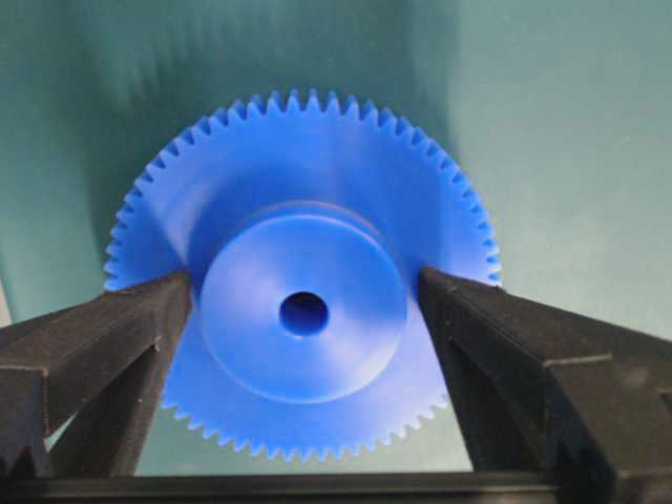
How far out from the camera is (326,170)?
0.530ft

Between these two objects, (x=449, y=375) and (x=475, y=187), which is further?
(x=475, y=187)

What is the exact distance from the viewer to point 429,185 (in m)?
0.164

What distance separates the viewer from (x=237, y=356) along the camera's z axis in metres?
0.166

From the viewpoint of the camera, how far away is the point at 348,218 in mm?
160

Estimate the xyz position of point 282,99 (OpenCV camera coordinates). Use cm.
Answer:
(-1.1, -3.9, 17.4)

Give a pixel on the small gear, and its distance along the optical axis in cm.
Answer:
[305,284], 16.2 cm

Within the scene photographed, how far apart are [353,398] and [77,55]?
0.113 meters

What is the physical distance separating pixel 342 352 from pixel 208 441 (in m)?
0.070

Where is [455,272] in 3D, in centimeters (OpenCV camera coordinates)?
(3.3, 0.6, 17.1)

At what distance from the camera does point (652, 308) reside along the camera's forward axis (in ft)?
0.646

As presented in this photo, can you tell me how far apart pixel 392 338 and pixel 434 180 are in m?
0.040

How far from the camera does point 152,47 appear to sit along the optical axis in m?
0.169

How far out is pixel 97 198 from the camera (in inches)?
7.18

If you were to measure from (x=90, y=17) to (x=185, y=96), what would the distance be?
3.0cm

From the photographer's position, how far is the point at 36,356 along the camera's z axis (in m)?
0.104

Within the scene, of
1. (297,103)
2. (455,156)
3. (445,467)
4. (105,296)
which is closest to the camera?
(105,296)

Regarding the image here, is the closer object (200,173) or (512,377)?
(512,377)
